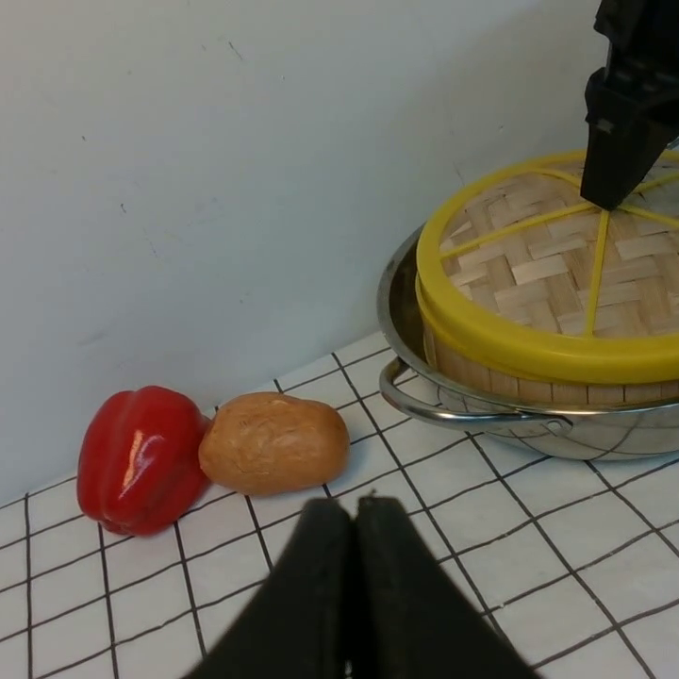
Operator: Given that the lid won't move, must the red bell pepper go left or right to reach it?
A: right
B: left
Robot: A
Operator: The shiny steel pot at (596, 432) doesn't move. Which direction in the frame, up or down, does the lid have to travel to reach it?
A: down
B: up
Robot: A
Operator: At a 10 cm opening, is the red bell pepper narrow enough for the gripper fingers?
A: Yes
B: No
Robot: A
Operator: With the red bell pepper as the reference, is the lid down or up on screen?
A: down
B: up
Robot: B
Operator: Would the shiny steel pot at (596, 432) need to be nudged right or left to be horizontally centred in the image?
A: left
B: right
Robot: A
